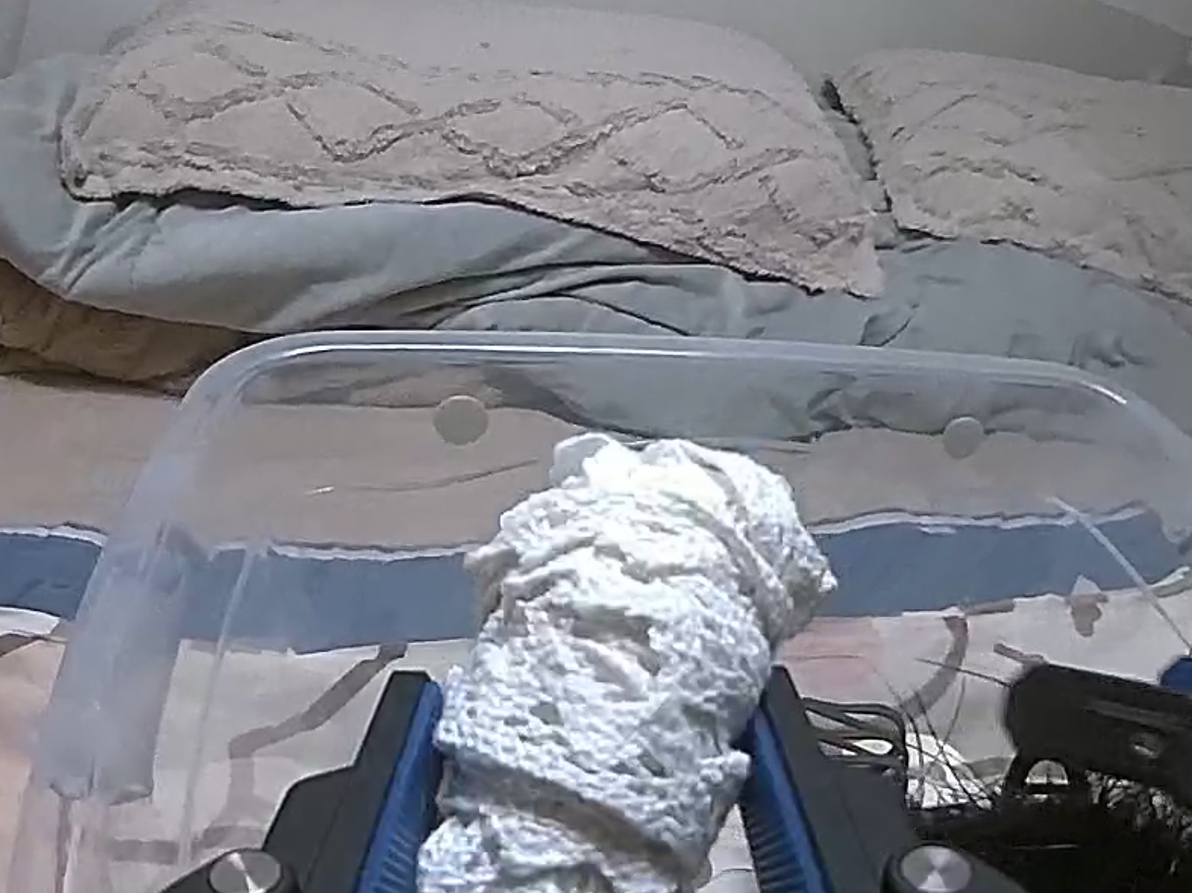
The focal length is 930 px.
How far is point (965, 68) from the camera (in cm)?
89.2
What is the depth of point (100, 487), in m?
0.560
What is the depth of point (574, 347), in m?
0.331
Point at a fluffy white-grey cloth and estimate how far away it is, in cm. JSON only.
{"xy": [651, 581], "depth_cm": 10.8}
